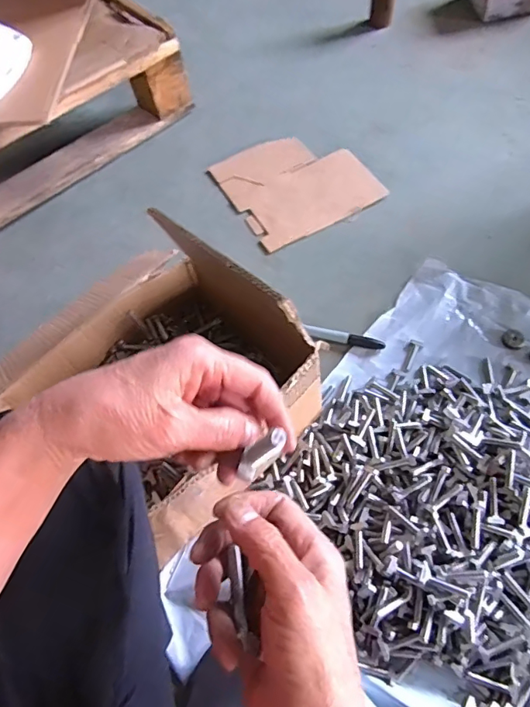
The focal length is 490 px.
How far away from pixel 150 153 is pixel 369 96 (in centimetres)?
48.2

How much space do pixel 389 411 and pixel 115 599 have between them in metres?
0.466

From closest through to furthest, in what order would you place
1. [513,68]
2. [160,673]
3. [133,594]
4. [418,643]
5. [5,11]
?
[133,594] < [160,673] < [418,643] < [513,68] < [5,11]

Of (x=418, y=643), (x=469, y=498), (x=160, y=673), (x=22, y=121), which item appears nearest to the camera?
(x=160, y=673)

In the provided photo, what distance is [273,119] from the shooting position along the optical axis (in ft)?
3.568

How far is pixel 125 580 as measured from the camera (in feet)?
1.055

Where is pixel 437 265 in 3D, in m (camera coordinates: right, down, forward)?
(0.288, -0.147, 0.828)

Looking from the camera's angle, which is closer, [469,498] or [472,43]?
[469,498]

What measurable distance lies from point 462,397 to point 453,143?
54.8cm

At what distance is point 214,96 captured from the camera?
3.786 feet

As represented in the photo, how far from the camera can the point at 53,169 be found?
1033 millimetres

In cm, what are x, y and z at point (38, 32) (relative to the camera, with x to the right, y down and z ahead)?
(-42.7, -60.3, 95.0)

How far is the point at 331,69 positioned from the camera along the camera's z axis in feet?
3.828

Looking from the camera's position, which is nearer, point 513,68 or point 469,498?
point 469,498

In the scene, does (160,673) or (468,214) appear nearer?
(160,673)

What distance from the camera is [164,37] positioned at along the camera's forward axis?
3.189 feet

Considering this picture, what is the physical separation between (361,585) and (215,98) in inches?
41.64

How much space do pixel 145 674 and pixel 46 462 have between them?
0.212 metres

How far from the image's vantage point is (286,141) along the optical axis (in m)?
1.023

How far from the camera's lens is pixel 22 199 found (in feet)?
3.272

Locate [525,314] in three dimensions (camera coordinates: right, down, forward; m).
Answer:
(0.399, -0.059, 0.758)

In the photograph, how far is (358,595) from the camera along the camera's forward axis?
0.570 meters

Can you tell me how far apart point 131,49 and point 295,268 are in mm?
544
